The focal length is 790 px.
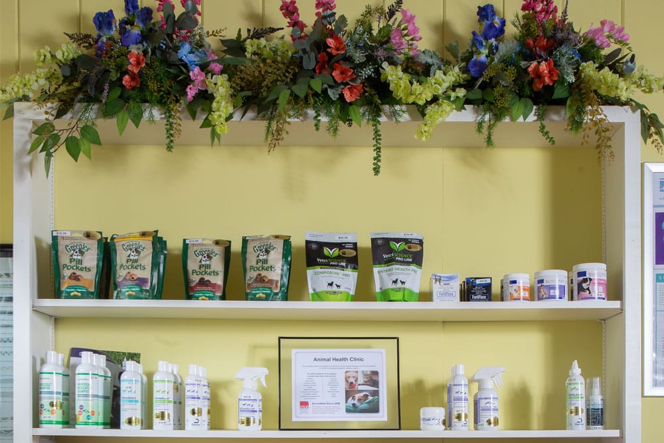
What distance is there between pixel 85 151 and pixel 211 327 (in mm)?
668

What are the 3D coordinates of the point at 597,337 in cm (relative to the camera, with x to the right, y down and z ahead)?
(83, 36, 248)

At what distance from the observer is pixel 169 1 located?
8.01 feet

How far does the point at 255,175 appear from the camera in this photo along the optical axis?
253 cm

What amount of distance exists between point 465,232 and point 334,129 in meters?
0.60

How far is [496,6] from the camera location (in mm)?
2582

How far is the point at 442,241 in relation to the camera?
8.27 ft

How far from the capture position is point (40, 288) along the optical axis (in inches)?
92.8

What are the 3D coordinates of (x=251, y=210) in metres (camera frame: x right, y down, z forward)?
(-0.26, -0.03, 2.52)

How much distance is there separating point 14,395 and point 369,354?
100 centimetres

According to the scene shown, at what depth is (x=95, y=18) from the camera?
7.50 ft

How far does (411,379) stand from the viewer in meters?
2.47

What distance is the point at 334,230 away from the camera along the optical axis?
252 centimetres

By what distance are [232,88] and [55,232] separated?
666 mm

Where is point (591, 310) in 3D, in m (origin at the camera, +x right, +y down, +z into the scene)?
(0.74, 0.25, 2.26)

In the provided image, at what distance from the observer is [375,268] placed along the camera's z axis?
2.31 m

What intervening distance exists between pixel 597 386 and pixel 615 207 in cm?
52

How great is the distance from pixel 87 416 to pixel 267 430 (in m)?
0.52
